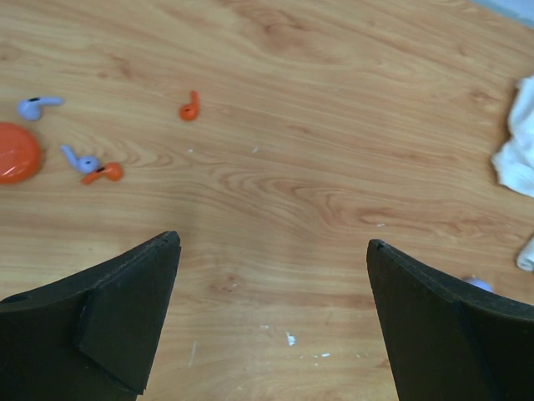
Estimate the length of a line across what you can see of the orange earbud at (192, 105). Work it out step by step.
Physical size ≈ 2.7 cm
Opposite edges: (183, 120), (198, 97)
Size in the image = sqrt((198 - 183)^2 + (120 - 97)^2) = 27 px
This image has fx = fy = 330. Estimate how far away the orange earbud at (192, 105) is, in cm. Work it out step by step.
Depth = focal length * physical size / size in the image = 330 * 2.7 / 27 = 33.0 cm
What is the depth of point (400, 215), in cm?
38.1
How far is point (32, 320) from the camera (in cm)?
6.1
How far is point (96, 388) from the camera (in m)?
0.084
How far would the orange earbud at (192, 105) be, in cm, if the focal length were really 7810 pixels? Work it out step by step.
Depth = focal length * physical size / size in the image = 7810 * 2.7 / 27 = 781.0 cm
